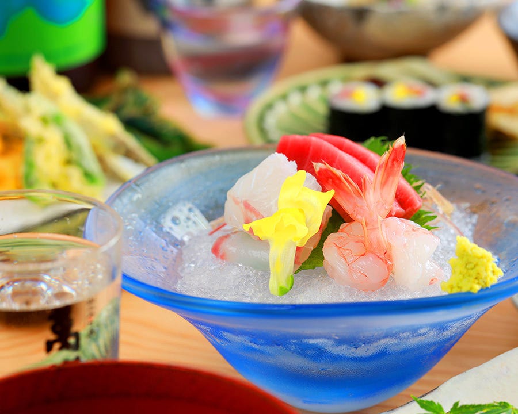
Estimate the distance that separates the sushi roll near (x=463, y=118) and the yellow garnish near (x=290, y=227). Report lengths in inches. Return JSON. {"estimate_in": 15.3}
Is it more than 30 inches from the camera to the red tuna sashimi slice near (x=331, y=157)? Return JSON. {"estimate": false}
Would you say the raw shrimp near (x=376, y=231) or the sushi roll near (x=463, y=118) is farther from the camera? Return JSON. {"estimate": "sushi roll"}
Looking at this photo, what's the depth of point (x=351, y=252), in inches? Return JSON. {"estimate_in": 15.5}
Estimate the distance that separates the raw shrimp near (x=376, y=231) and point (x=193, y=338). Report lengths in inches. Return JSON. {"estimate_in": 4.8}
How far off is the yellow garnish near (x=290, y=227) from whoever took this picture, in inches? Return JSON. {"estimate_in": 15.2}
